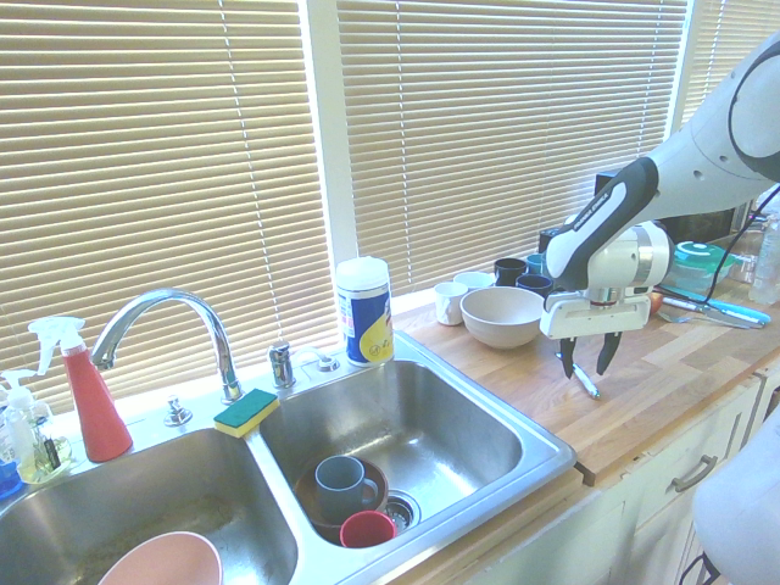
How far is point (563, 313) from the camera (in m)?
0.834
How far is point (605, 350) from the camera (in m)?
0.905
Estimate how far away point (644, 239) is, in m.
0.688
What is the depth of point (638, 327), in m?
0.875
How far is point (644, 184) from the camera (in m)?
0.540
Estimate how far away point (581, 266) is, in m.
0.677
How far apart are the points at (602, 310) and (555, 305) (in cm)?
9.5
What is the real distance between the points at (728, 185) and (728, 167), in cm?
2.6
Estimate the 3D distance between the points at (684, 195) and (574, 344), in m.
0.404
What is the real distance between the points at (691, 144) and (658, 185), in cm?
5.2
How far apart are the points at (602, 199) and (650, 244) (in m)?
0.140
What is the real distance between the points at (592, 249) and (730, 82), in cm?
24.4
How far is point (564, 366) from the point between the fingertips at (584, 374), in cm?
5.2
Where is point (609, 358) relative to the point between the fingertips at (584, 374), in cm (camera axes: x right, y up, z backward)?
4.0, 3.3, 1.9
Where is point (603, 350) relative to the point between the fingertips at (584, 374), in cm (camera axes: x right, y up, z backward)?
3.3, 4.8, 1.1
